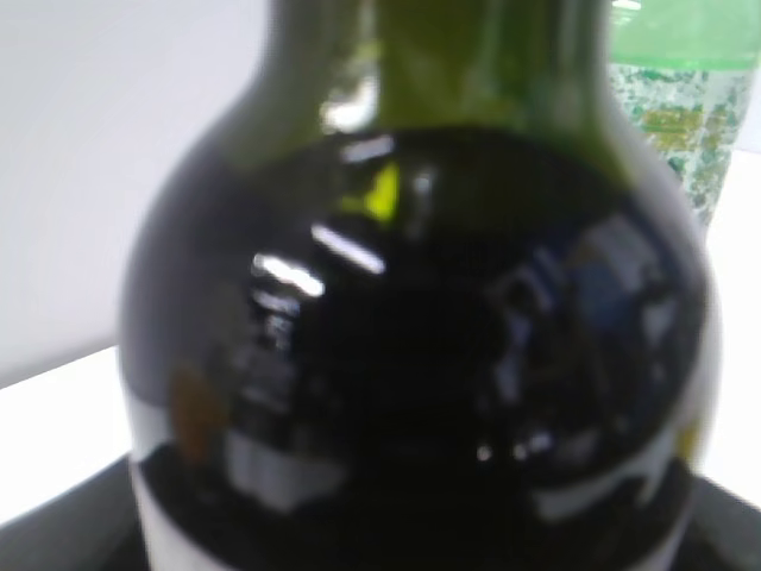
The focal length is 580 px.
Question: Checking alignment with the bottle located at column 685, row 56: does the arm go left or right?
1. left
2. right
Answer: 2

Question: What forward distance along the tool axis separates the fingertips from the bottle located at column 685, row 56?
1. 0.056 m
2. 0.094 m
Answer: 1

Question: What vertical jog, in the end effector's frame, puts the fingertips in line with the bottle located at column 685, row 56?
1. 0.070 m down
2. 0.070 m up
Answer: 2

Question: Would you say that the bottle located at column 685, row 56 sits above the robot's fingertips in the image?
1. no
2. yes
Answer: 2

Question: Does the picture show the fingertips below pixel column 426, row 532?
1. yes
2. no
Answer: 2

